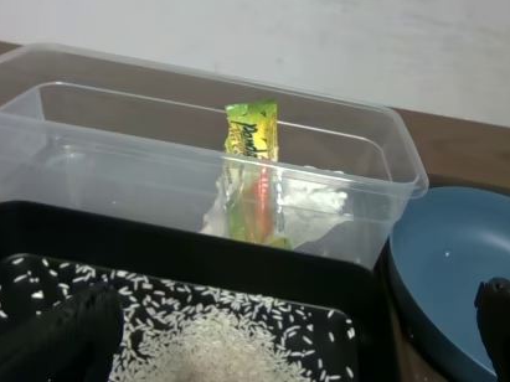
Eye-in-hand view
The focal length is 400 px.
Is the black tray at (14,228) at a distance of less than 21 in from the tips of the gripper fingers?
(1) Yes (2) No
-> 1
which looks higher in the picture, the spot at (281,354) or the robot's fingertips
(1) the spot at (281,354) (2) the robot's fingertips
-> 2
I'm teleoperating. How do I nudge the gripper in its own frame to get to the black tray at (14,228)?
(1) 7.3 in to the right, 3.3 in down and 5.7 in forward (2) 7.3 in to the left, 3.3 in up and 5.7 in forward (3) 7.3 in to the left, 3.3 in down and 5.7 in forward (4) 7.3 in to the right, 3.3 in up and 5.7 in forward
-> 3
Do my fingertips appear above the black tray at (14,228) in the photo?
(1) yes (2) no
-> 2
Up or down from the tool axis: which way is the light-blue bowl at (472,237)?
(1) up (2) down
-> 2
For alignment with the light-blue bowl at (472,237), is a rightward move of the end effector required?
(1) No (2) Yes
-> 2
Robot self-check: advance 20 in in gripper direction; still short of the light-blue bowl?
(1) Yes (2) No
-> 2
